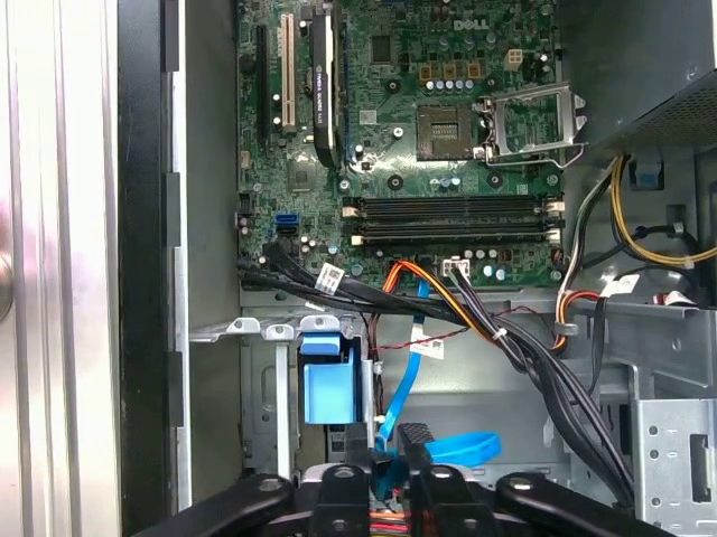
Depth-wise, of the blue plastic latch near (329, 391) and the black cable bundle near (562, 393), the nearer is the blue plastic latch.
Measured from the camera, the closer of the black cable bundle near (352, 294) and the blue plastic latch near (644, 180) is the black cable bundle.
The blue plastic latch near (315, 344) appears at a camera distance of 19.3 centimeters.
